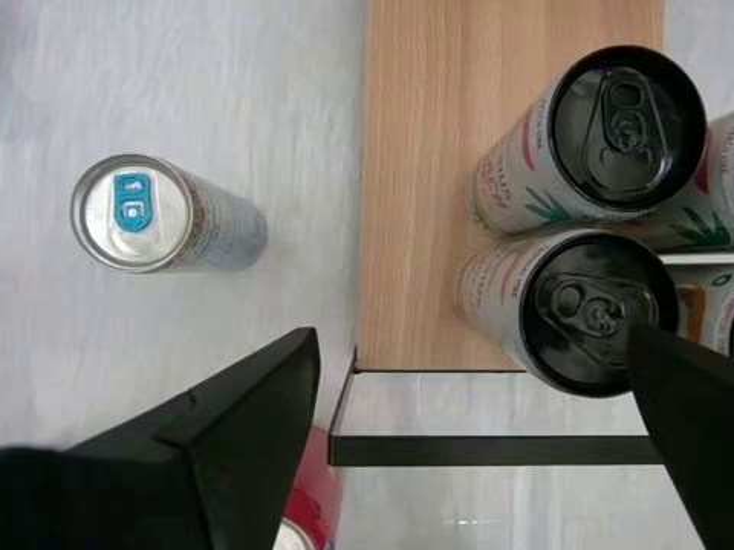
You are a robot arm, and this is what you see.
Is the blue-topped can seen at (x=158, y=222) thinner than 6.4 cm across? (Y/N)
Y
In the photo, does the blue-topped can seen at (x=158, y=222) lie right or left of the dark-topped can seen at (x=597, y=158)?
left
